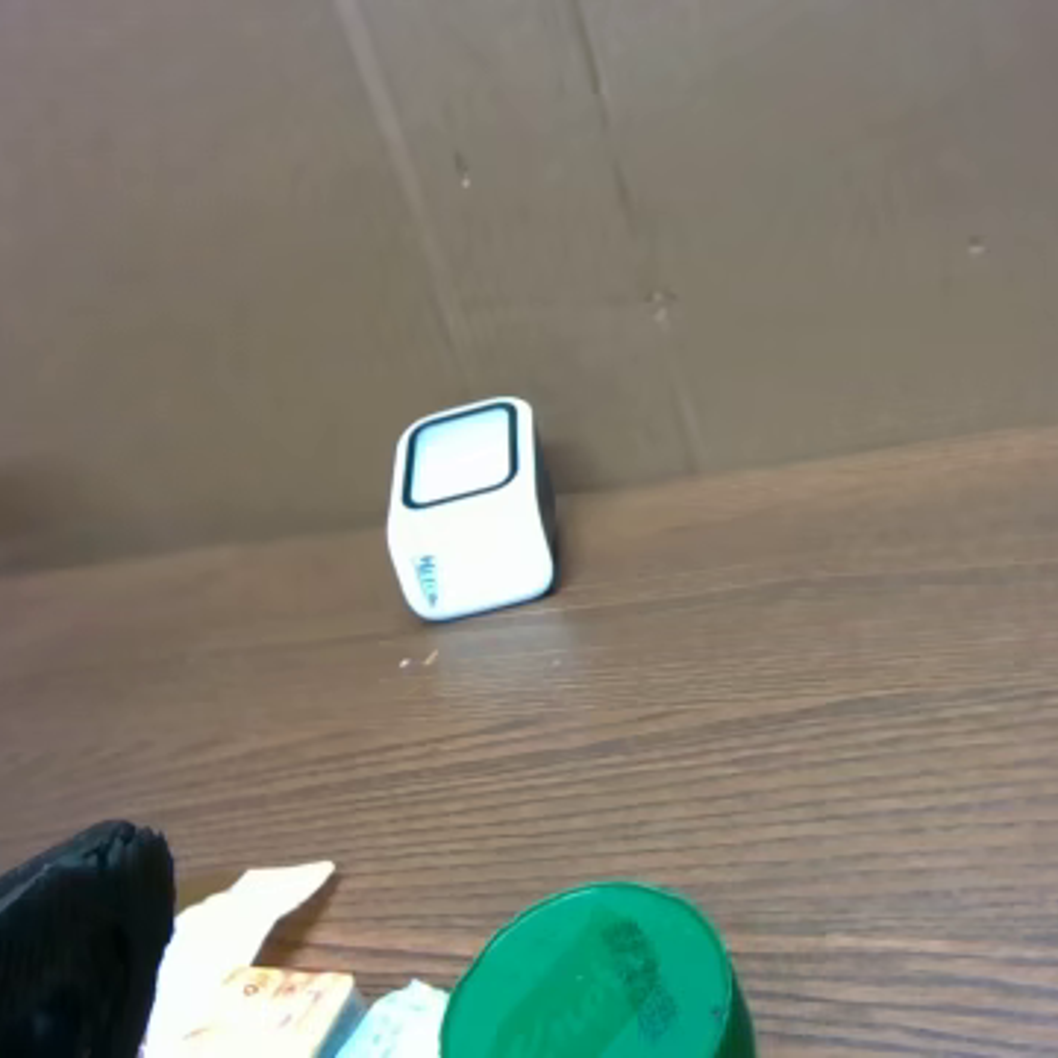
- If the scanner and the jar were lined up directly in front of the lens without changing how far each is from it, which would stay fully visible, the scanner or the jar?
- the jar
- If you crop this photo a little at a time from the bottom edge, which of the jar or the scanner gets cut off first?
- the jar
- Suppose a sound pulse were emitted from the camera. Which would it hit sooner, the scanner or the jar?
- the jar
